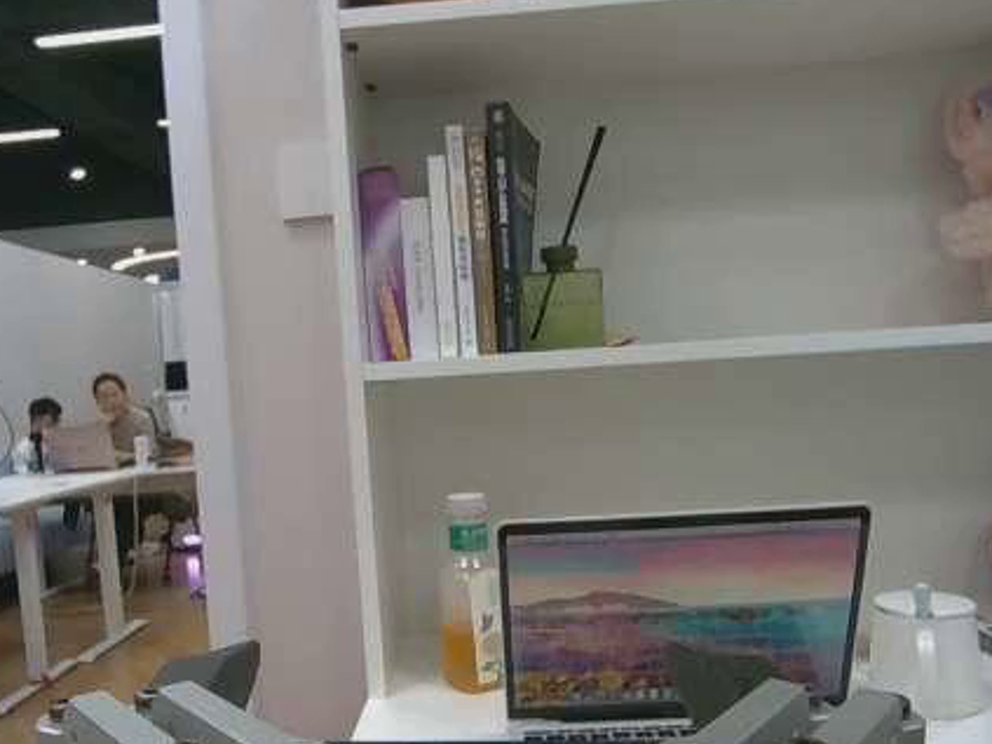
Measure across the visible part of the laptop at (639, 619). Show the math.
True size: about 29.7 cm
Edges: (506, 627), (859, 608)
Apparent size = sqrt((859 - 506)^2 + (627 - 608)^2) = 354 px
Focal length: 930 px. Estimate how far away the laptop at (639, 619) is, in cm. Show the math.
Depth = focal length * true size / apparent size = 930 * 29.7 / 354 = 78.0 cm
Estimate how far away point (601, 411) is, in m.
1.144
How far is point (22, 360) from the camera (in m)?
6.076
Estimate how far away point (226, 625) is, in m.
1.204
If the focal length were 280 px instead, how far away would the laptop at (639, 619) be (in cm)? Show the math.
Depth = focal length * true size / apparent size = 280 * 29.7 / 354 = 23.5 cm
